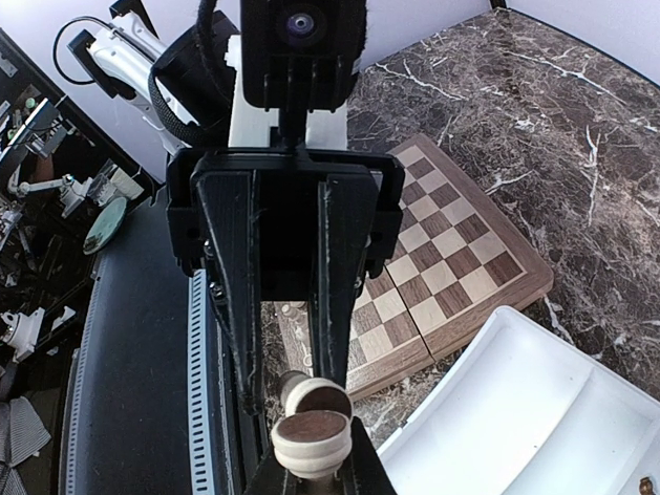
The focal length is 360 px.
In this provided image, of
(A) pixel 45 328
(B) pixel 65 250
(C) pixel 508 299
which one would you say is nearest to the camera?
(C) pixel 508 299

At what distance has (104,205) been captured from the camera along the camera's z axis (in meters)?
0.95

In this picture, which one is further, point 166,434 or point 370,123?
point 370,123

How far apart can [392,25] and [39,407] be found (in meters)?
1.29

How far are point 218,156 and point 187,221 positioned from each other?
3.2 centimetres

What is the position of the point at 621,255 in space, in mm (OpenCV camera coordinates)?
(304, 8, 290)

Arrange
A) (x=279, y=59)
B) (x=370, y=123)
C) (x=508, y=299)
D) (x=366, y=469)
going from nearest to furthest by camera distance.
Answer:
(x=366, y=469) < (x=279, y=59) < (x=508, y=299) < (x=370, y=123)

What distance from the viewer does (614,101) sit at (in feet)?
1.26

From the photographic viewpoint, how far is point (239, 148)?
5.60 inches

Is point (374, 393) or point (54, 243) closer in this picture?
point (374, 393)

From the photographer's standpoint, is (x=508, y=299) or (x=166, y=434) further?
(x=166, y=434)

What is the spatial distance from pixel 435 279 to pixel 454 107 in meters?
0.32

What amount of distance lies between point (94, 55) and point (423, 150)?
0.42 m

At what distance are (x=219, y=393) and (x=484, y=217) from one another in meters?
0.39

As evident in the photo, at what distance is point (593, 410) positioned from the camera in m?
0.23

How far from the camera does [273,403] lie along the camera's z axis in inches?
15.26

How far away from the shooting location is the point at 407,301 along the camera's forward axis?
35.8 cm

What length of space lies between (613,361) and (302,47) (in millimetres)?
347

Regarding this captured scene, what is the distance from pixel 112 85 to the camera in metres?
0.34

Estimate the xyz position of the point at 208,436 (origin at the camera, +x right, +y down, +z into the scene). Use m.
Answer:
(-0.153, 0.240, 0.394)

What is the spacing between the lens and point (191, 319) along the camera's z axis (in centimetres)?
52.8

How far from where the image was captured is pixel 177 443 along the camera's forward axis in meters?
0.41

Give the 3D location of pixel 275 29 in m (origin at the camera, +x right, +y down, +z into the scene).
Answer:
(-0.015, -0.063, 0.091)
